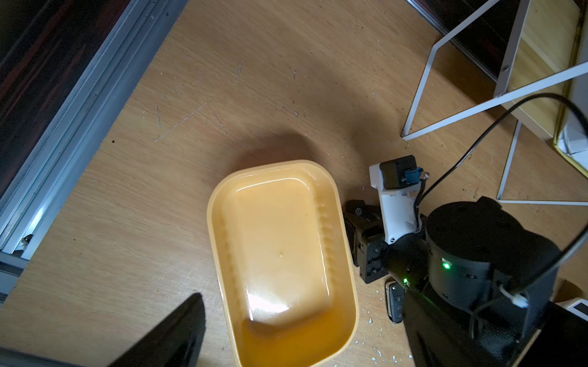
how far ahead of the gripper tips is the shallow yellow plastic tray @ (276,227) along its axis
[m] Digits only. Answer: 0.197
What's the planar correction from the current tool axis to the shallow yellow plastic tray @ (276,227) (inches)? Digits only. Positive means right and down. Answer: [-1.5, 4.4]
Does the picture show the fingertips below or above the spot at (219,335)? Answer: above
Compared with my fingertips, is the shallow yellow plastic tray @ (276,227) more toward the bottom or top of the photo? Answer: top
